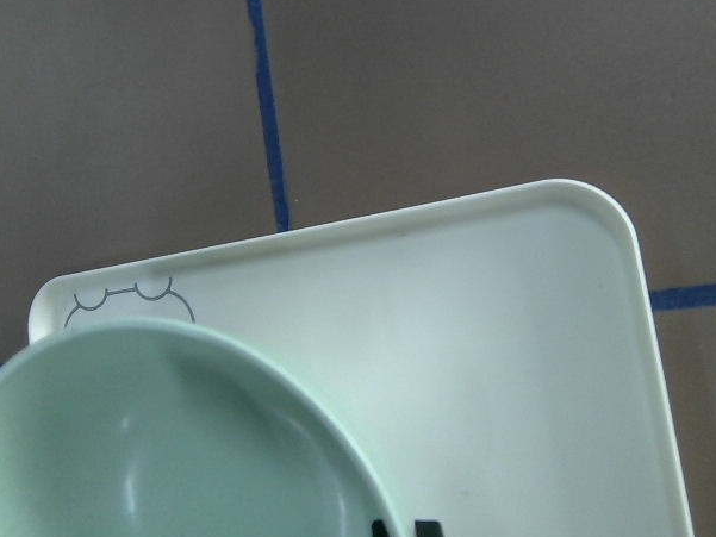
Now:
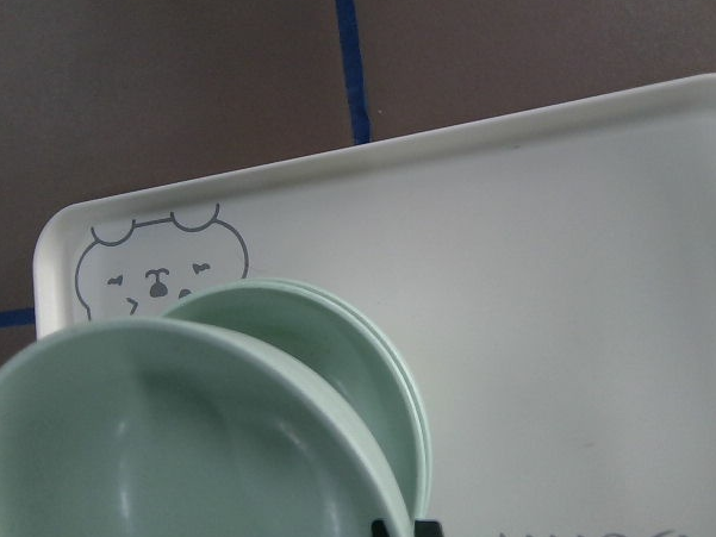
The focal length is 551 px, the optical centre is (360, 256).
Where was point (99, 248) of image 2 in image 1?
[80, 312]
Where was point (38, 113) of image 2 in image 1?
[32, 195]
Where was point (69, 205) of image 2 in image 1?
[58, 276]
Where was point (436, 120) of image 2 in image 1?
[341, 210]
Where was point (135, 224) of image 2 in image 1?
[107, 292]
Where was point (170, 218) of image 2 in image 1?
[134, 288]
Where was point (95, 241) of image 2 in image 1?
[78, 306]
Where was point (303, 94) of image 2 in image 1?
[236, 184]
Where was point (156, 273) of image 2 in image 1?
hidden
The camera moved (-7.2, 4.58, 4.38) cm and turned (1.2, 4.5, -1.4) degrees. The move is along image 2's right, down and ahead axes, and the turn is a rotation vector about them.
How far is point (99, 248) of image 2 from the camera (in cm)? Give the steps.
In image 1: (80, 312)
Lens distortion: small
Without the rotation = (80, 312) rotated by (-1.2, -4.5, 1.4) degrees = (21, 319)
Disparity in x = 21 − 99 = -78 px
Pixels from centre = 21 − 360 = -339 px
Depth = (focal length × move right − pixels from centre × move ahead) / disparity = (551 × (-7.2) − (-339) × 4.38) / (-78) = (-3967.2 − (-1484.82)) / (-78) = -2482.38 / (-78) = 31.8 cm
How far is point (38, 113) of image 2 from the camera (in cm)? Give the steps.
In image 1: (32, 195)
Lens distortion: small
Without the rotation = (32, 195) rotated by (-1.2, -4.5, 1.4) degrees = (-27, 195)
Disparity in y = 195 − 113 = 82 px
Pixels from centre = 195 − 256 = -61 px
Depth = (focal length × move down − pixels from centre × move ahead) / disparity = (551 × 4.58 − (-61) × 4.38) / 82 = (2523.58 − (-267.18)) / 82 = 2790.76 / 82 = 34.0 cm
